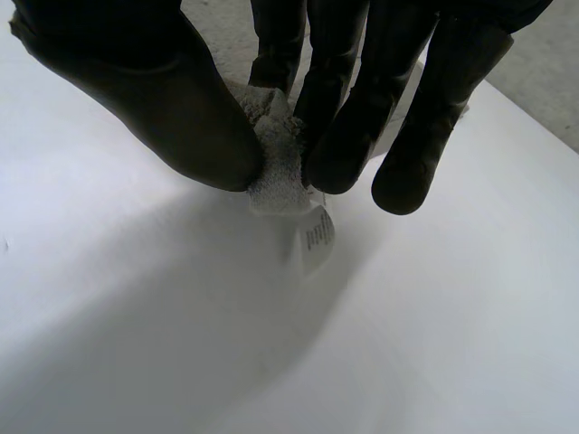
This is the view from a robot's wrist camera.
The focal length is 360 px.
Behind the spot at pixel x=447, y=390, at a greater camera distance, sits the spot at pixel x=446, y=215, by 8.5cm.
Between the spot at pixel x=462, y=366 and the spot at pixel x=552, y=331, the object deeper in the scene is the spot at pixel x=552, y=331.
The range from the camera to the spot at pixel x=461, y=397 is 16.6cm.
